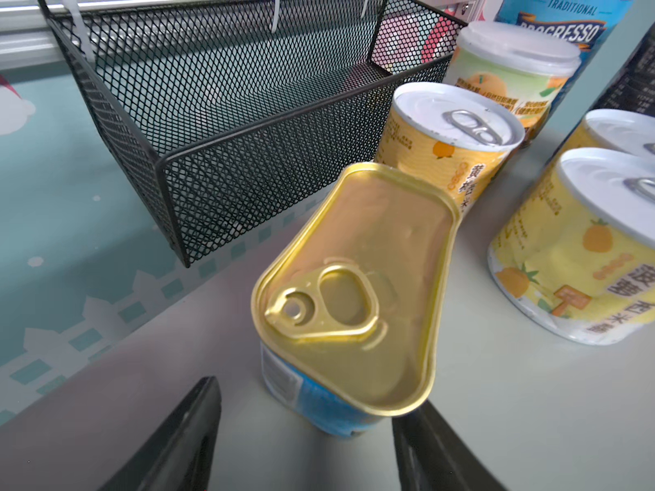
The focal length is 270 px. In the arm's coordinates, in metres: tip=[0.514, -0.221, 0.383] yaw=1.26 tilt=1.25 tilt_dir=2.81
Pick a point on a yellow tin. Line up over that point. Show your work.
Yellow tin: pixel (348, 295)
Where the gripper would land: (296, 413)
Gap right in the picture ≈ 0.014 m
Gap up in the picture ≈ 0.021 m
Picture right, in the arm's axes = (cos(yaw), sin(yaw)) = (cos(1.26), sin(1.26)) = (0.306, 0.952)
Picture up, in the arm's axes = (-sin(yaw), cos(yaw)) = (-0.952, 0.306)
Move = gap right · picture right + gap up · picture up = 0.014 · (0.306, 0.952) + 0.021 · (-0.952, 0.306) = (-0.016, 0.020) m
Goal = tip + move = (0.514, -0.221) + (-0.016, 0.020) = (0.498, -0.201) m
Length of the move = √((-0.016)² + 0.020²) = 0.026 m
Lined up before the move (within 0.02 m)? 0.026 ≥ 0.02, so no
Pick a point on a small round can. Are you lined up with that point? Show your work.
Small round can: pixel (451, 134)
Where the gripper would land: (296, 413)
Gap right in the picture ≈ 0.078 m
Gap up in the picture ≈ 0.109 m
Picture right, in the arm's axes = (cos(yaw), sin(yaw)) = (cos(1.26), sin(1.26)) = (0.306, 0.952)
Picture up, in the arm's axes = (-sin(yaw), cos(yaw)) = (-0.952, 0.306)
Move = gap right · picture right + gap up · picture up = 0.078 · (0.306, 0.952) + 0.109 · (-0.952, 0.306) = (-0.080, 0.108) m
Goal = tip + move = (0.514, -0.221) + (-0.080, 0.108) = (0.434, -0.113) m
Length of the move = √((-0.080)² + 0.108²) = 0.134 m
Lined up (within 0.02 m)? 0.134 ≥ 0.02, so no
